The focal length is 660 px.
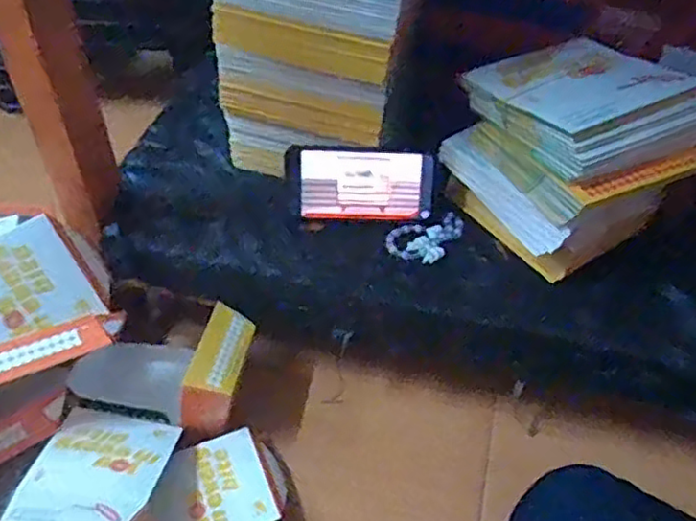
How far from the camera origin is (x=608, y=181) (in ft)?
1.919

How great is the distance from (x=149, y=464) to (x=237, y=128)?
1.189 ft

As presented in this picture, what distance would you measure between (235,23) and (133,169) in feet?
0.720

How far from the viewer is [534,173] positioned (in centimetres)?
62.5

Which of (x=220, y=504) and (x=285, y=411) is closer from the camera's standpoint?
(x=220, y=504)

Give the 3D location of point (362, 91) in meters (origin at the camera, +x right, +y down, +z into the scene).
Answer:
(0.016, -0.167, 0.664)

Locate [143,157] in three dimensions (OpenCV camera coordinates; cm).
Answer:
(-23.5, -11.9, 78.8)

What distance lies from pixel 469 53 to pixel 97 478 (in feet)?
2.152

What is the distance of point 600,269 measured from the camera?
67.4 cm

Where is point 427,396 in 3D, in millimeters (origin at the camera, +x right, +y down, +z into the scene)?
(89, 152, 733)

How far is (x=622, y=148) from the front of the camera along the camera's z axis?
22.68 inches

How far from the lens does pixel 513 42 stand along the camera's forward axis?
79.7 centimetres

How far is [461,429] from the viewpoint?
0.708 m

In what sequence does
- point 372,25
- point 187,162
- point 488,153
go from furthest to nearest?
point 187,162, point 488,153, point 372,25

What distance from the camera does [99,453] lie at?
2.002 feet

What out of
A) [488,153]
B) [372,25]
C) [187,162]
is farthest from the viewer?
[187,162]

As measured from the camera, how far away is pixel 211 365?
25.83 inches

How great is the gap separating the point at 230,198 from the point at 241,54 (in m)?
0.149

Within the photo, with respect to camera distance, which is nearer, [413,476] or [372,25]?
[372,25]

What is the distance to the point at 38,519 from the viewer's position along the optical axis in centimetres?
53.4

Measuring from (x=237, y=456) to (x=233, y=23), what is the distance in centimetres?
42.2

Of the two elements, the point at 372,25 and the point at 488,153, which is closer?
the point at 372,25

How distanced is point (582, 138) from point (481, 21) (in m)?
0.311
